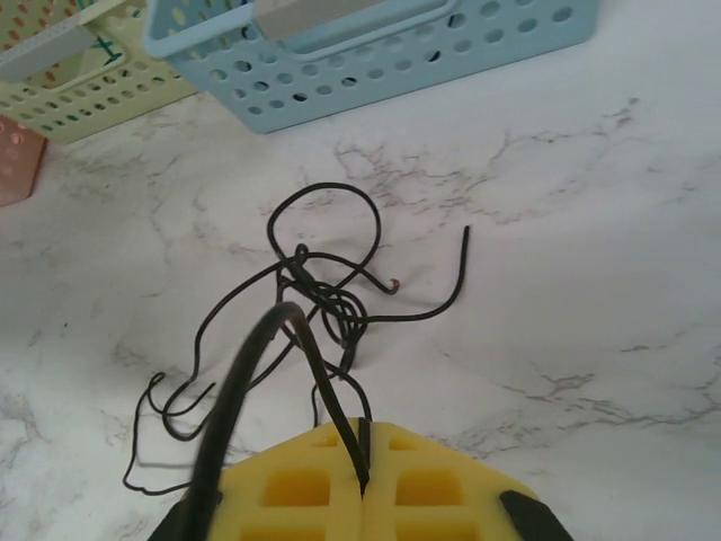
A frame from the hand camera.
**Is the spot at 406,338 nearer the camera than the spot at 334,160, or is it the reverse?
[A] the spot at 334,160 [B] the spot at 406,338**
B

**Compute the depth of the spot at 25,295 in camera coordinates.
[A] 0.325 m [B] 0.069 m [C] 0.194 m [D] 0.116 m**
A

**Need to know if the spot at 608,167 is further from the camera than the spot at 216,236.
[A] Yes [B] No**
B

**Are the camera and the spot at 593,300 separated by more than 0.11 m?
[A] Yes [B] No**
A

